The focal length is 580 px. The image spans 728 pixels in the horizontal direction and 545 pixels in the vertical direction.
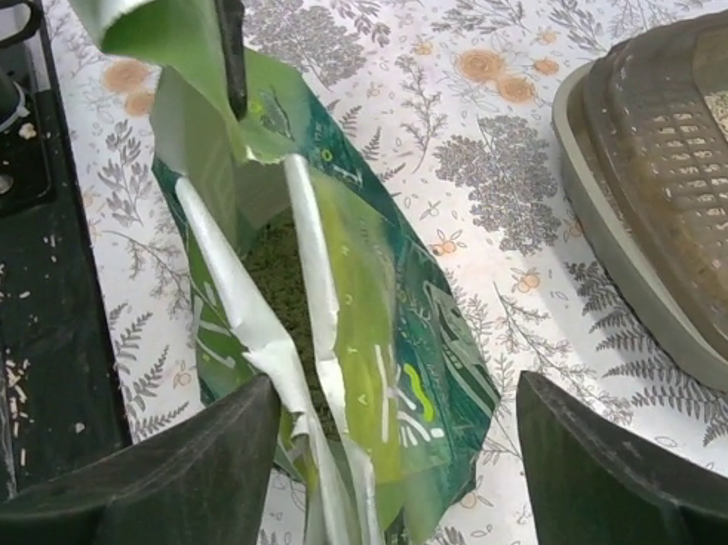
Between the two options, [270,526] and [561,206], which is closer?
[270,526]

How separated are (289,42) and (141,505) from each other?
1.694 ft

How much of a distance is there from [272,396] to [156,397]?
0.253 m

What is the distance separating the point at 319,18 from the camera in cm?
54.7

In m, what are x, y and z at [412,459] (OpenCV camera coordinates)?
(0.016, 0.060, 0.183)

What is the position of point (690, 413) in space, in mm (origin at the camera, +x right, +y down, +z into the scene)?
(194, 84, 327)

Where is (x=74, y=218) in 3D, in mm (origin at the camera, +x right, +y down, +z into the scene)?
(-215, -40, 451)

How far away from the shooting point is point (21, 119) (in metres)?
0.491

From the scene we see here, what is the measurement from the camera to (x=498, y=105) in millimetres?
471

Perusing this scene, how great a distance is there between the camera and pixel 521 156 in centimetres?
44.1

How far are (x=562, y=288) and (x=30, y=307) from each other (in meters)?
0.360

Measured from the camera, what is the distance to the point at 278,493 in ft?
1.068

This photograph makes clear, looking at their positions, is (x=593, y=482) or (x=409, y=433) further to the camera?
(x=409, y=433)

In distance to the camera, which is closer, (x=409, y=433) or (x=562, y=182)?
(x=409, y=433)

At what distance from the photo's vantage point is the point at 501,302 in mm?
377

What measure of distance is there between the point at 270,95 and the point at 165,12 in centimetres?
13.5

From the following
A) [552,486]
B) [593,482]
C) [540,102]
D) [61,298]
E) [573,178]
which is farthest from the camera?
[540,102]

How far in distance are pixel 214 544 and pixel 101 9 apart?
0.092m

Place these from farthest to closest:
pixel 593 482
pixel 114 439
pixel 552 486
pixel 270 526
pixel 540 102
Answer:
1. pixel 540 102
2. pixel 114 439
3. pixel 270 526
4. pixel 552 486
5. pixel 593 482

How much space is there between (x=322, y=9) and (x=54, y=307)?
348 millimetres

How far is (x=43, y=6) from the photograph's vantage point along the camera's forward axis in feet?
1.928

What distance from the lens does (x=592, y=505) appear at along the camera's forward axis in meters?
0.087

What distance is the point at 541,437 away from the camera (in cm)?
12.0
